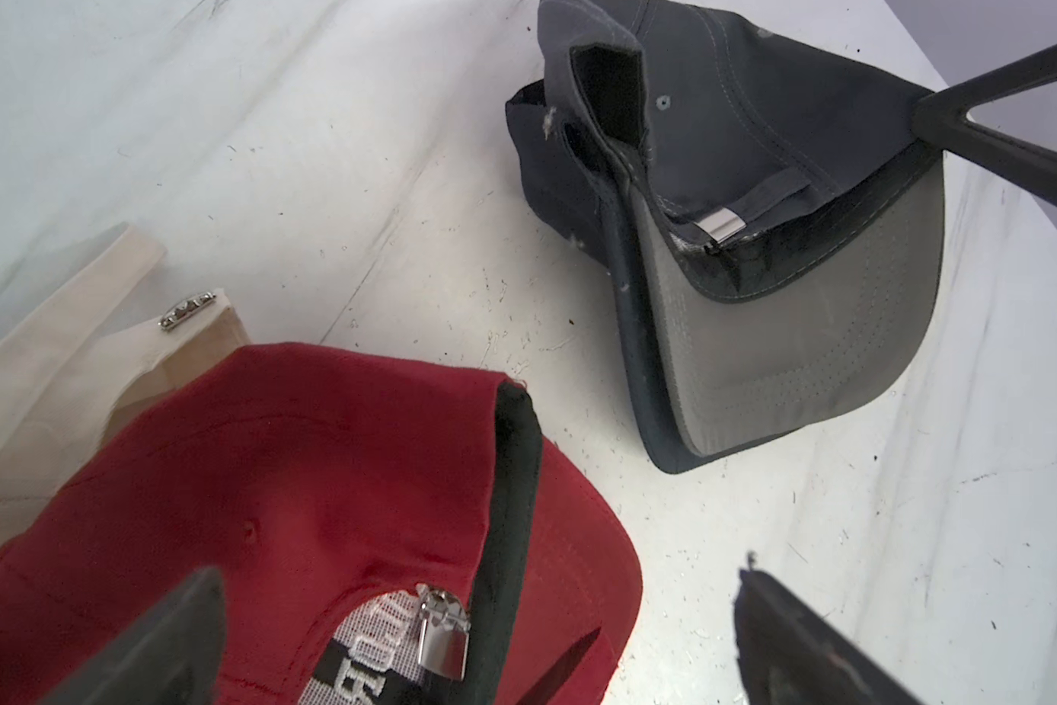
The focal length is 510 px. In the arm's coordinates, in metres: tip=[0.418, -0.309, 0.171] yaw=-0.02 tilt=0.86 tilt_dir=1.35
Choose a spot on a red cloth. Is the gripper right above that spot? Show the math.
Red cloth: at (311, 468)
Spot straight below the gripper: (429, 568)
Gap right in the picture ≈ -0.042 m
Gap up in the picture ≈ 0.029 m
Picture right, in the arm's axes = (cos(yaw), sin(yaw)) = (cos(-0.02), sin(-0.02)) = (1.000, -0.020)
Picture up, in the arm's axes = (-sin(yaw), cos(yaw)) = (0.020, 1.000)
Move = gap right * picture right + gap up * picture up = -0.042 * (1.000, -0.020) + 0.029 * (0.020, 1.000) = (-0.041, 0.030) m
Target = tip + move = (0.418, -0.309) + (-0.041, 0.030) = (0.377, -0.279) m
Length of the move = sqrt((-0.041)^2 + 0.030^2) = 0.051 m
Lined up (within 0.02 m)? 0.051 >= 0.02, so no
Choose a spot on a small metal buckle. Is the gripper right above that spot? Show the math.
Small metal buckle: at (184, 309)
Spot straight below the gripper: (429, 568)
Gap right in the picture ≈ -0.094 m
Gap up in the picture ≈ 0.082 m
Picture right, in the arm's axes = (cos(yaw), sin(yaw)) = (cos(-0.02), sin(-0.02)) = (1.000, -0.020)
Picture up, in the arm's axes = (-sin(yaw), cos(yaw)) = (0.020, 1.000)
Move = gap right * picture right + gap up * picture up = -0.094 * (1.000, -0.020) + 0.082 * (0.020, 1.000) = (-0.092, 0.084) m
Target = tip + move = (0.418, -0.309) + (-0.092, 0.084) = (0.326, -0.225) m
Length of the move = sqrt((-0.092)^2 + 0.084^2) = 0.125 m
Lined up (within 0.02 m)? 0.125 >= 0.02, so no
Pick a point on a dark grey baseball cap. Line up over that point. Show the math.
Dark grey baseball cap: at (722, 154)
Spot straight below the gripper: (429, 568)
Gap right in the picture ≈ 0.153 m
Gap up in the picture ≈ 0.188 m
Picture right, in the arm's axes = (cos(yaw), sin(yaw)) = (cos(-0.02), sin(-0.02)) = (1.000, -0.020)
Picture up, in the arm's axes = (-sin(yaw), cos(yaw)) = (0.020, 1.000)
Move = gap right * picture right + gap up * picture up = 0.153 * (1.000, -0.020) + 0.188 * (0.020, 1.000) = (0.157, 0.185) m
Target = tip + move = (0.418, -0.309) + (0.157, 0.185) = (0.575, -0.124) m
Length of the move = sqrt(0.157^2 + 0.185^2) = 0.243 m
Lined up before moving (within 0.02 m)? 0.243 >= 0.02, so no
